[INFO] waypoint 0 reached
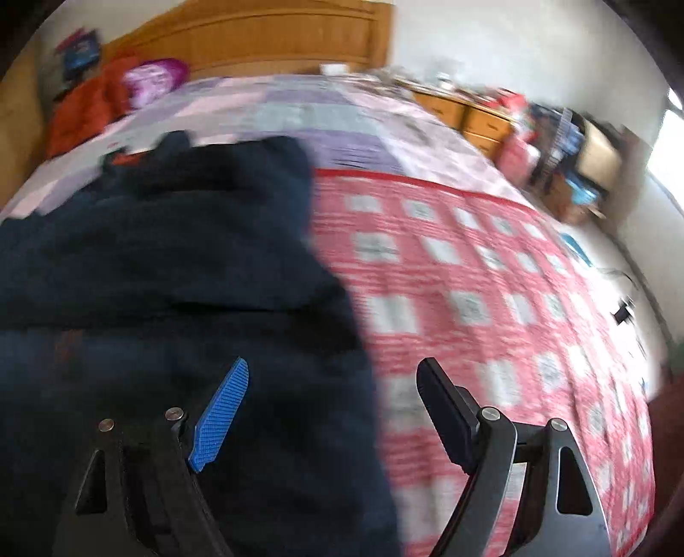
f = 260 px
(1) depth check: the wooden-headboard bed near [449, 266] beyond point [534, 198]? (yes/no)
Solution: no
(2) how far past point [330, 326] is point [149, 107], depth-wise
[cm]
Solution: 66.1cm
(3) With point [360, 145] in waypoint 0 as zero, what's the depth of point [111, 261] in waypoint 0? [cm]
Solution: -30.2cm
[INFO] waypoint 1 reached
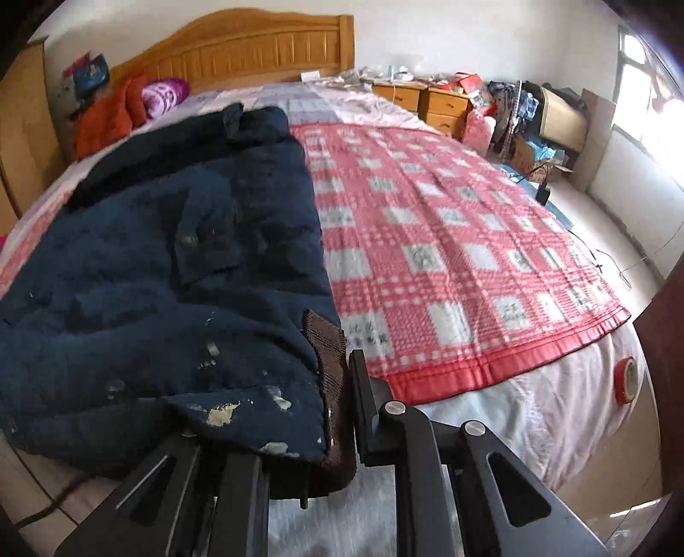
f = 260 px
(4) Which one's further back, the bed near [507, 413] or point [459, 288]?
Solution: point [459, 288]
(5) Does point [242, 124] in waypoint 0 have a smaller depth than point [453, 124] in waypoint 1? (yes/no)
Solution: yes
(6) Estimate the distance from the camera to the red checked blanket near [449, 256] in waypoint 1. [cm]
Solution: 26.8cm
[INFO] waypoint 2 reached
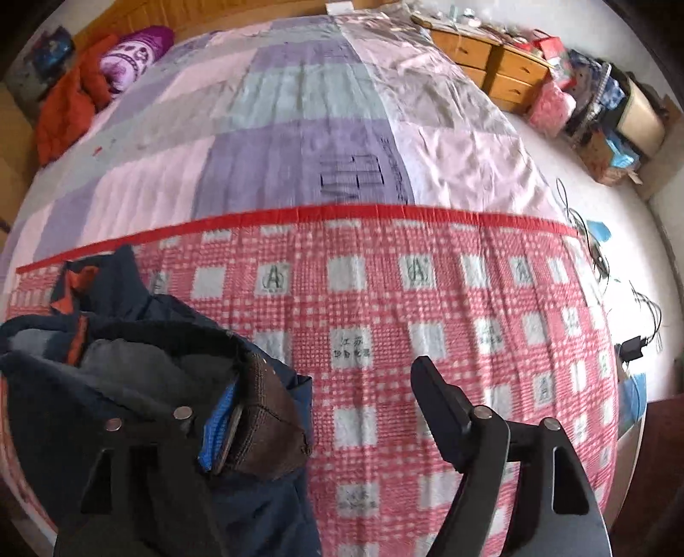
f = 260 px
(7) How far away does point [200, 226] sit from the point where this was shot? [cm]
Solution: 31.4cm
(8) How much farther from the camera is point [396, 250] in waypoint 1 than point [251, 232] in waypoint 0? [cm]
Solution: 9.1cm
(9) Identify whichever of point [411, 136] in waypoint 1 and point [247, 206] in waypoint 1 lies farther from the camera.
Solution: point [411, 136] in waypoint 1
